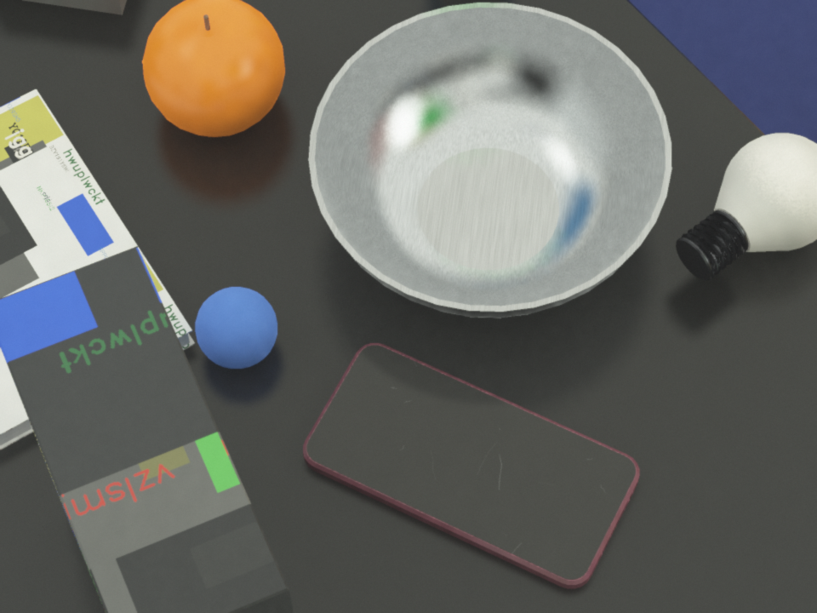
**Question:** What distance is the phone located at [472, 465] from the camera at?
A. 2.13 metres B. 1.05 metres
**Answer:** B

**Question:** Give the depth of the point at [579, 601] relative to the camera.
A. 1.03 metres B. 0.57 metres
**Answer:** A

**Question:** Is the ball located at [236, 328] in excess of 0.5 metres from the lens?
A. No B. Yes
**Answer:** B

